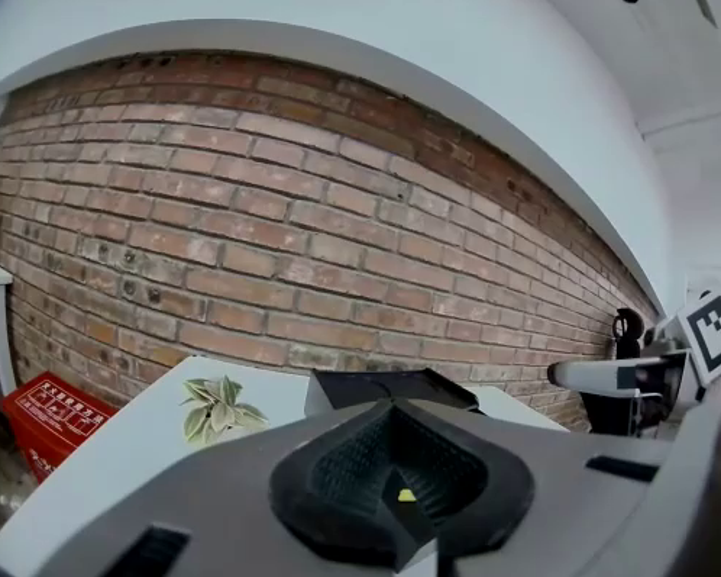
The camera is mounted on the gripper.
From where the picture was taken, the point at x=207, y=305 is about 408 millimetres away.
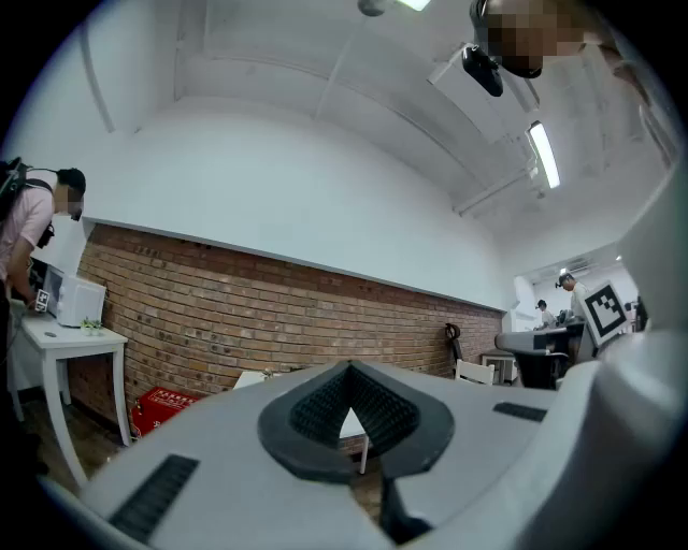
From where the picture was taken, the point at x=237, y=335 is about 793 millimetres away.
